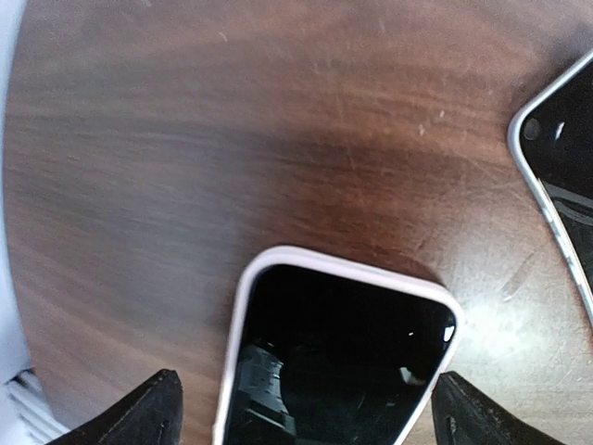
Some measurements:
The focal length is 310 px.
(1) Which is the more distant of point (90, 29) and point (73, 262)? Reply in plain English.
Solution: Comparing point (90, 29) with point (73, 262), the object at greater depth is point (73, 262).
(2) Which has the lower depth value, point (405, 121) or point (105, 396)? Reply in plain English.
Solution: Comparing point (405, 121) and point (105, 396), the smaller distance from the camera belongs to point (405, 121).
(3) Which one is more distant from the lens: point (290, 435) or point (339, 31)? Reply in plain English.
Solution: Ranking point (290, 435) and point (339, 31) by depth, the farther comes out as point (290, 435).
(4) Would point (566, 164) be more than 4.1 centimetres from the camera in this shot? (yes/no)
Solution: Yes
